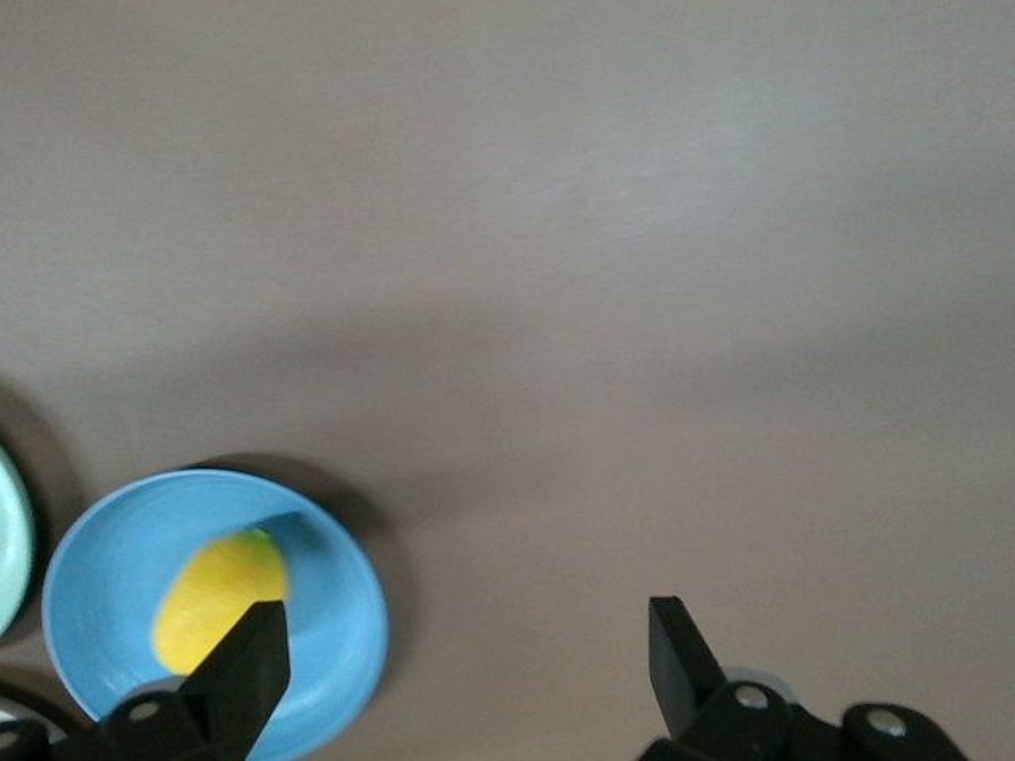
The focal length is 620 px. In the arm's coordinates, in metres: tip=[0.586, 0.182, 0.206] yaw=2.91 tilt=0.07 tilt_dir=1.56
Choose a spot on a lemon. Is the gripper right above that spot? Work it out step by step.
Lemon: pixel (208, 598)
Where the gripper would land: (484, 416)
Error right in the picture ~ -0.150 m
Error up in the picture ~ -0.086 m
Picture right, in the arm's axes = (cos(yaw), sin(yaw)) = (cos(2.91), sin(2.91)) = (-0.973, 0.230)
Picture up, in the arm's axes = (-sin(yaw), cos(yaw)) = (-0.230, -0.973)
Move = error right * picture right + error up * picture up = -0.150 * (-0.973, 0.230) + (-0.086) * (-0.230, -0.973) = (0.166, 0.049) m
New position = tip + move = (0.586, 0.182) + (0.166, 0.049) = (0.752, 0.231) m
Length of the move = sqrt(0.166**2 + 0.049**2) = 0.173 m
Lined up (within 0.02 m)? 0.173 >= 0.02, so no
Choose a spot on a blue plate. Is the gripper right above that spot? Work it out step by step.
Blue plate: pixel (343, 619)
Where the gripper would land: (484, 416)
Error right in the picture ~ -0.091 m
Error up in the picture ~ -0.129 m
Picture right, in the arm's axes = (cos(yaw), sin(yaw)) = (cos(2.91), sin(2.91)) = (-0.973, 0.230)
Picture up, in the arm's axes = (-sin(yaw), cos(yaw)) = (-0.230, -0.973)
Move = error right * picture right + error up * picture up = -0.091 * (-0.973, 0.230) + (-0.129) * (-0.230, -0.973) = (0.118, 0.105) m
New position = tip + move = (0.586, 0.182) + (0.118, 0.105) = (0.704, 0.287) m
Length of the move = sqrt(0.118**2 + 0.105**2) = 0.158 m
Lined up (within 0.02 m)? 0.158 >= 0.02, so no
